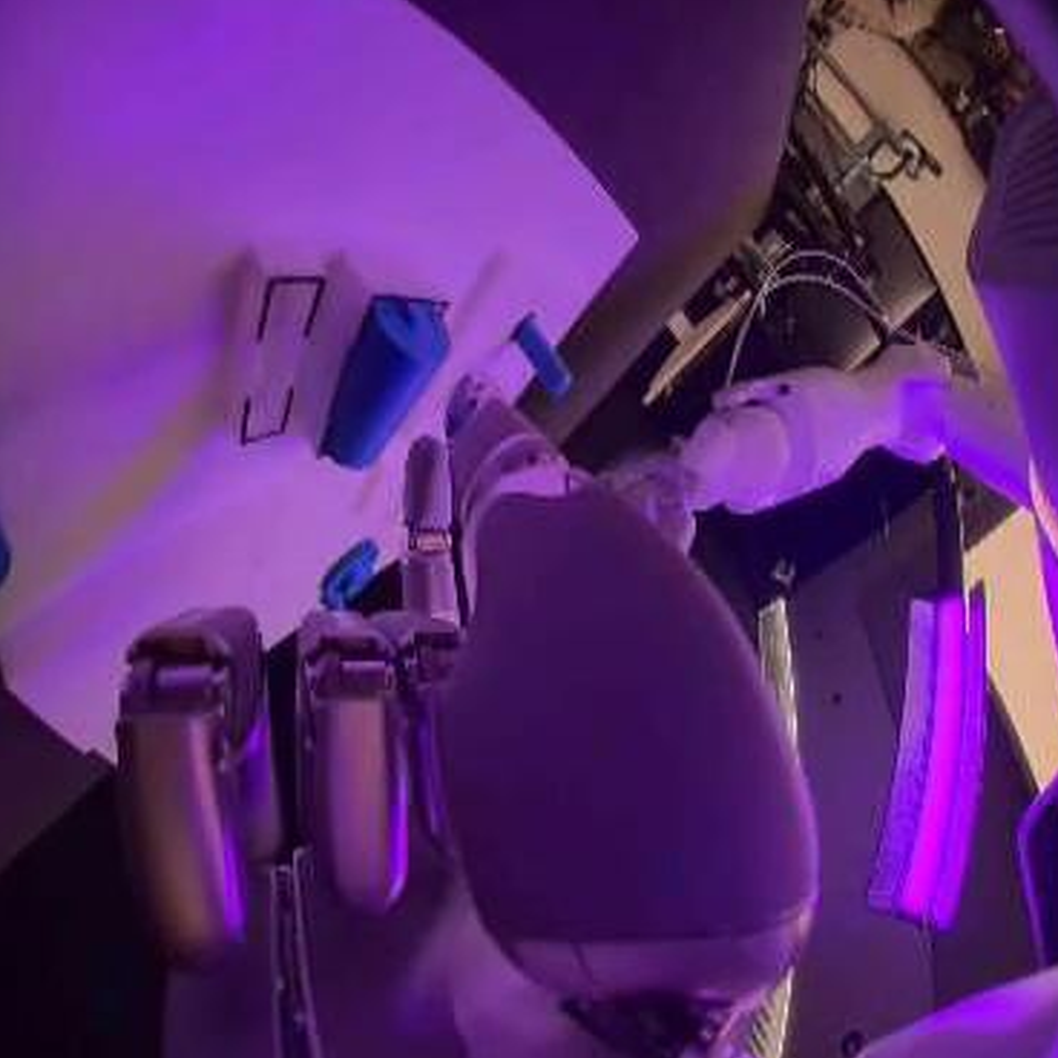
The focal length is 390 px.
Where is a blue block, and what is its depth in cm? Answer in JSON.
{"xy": [401, 343], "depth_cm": 12.0}
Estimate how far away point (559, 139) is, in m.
0.128
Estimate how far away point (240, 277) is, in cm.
8.7
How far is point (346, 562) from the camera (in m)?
0.325
